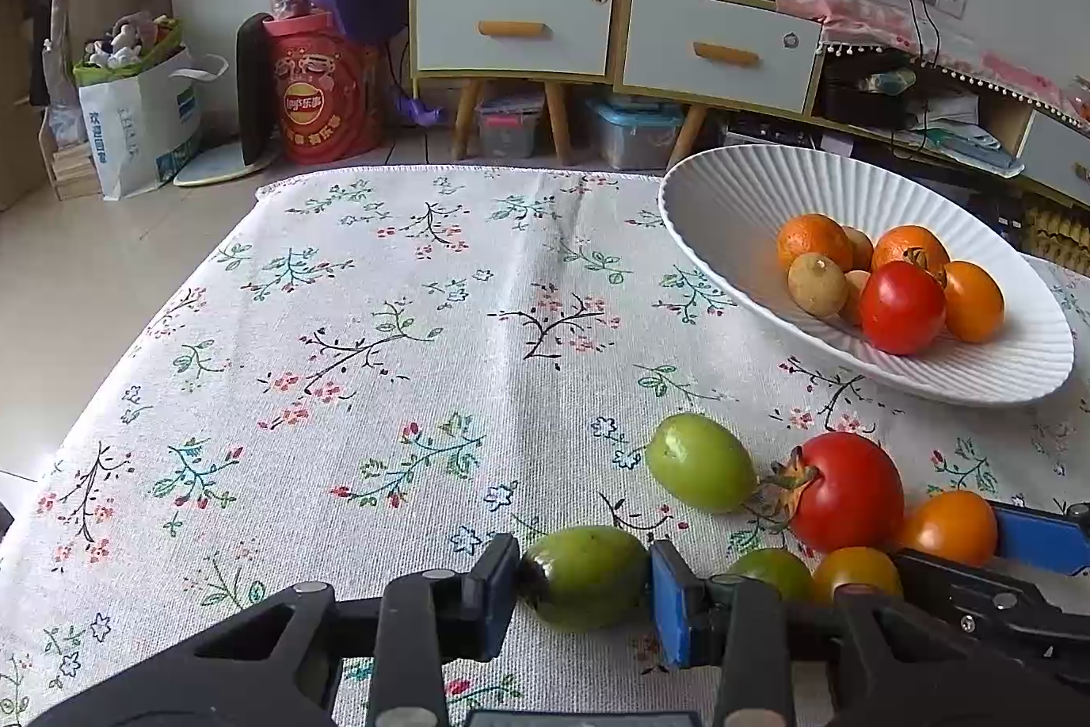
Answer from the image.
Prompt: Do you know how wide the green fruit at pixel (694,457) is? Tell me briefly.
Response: roughly 3.3 cm

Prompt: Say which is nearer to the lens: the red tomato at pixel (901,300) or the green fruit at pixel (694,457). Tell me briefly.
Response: The closer one is the green fruit.

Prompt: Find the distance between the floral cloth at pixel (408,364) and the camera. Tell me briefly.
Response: The floral cloth at pixel (408,364) sits about 21.3 cm away.

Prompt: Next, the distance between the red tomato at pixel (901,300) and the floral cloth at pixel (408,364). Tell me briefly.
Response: Around 18.7 cm.

